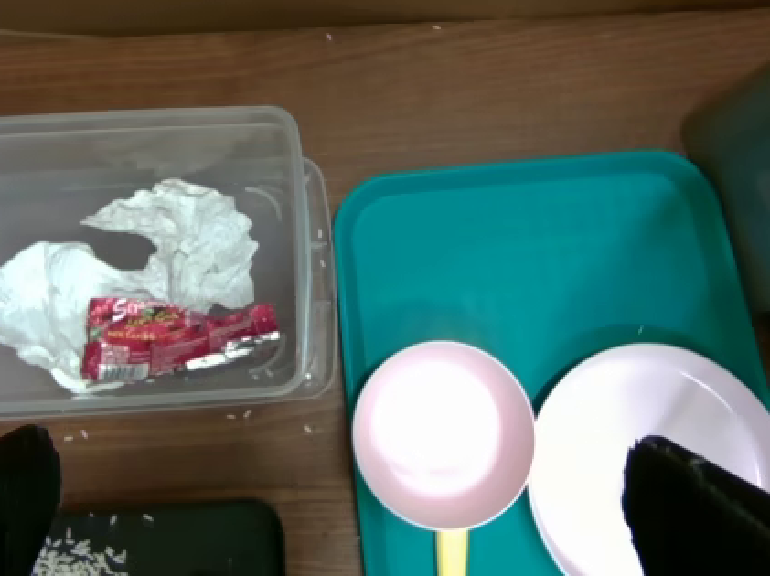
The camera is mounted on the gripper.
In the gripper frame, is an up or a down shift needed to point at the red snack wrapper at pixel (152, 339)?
down
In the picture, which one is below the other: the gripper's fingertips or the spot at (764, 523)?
the spot at (764, 523)
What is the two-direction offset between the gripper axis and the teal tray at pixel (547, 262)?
right 158 millimeters, down 143 millimeters
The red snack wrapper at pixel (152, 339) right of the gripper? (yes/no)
no
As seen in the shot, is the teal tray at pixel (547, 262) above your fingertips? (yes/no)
yes
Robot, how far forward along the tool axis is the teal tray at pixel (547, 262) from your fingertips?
343 millimeters
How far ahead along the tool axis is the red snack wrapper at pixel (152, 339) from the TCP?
280 millimeters
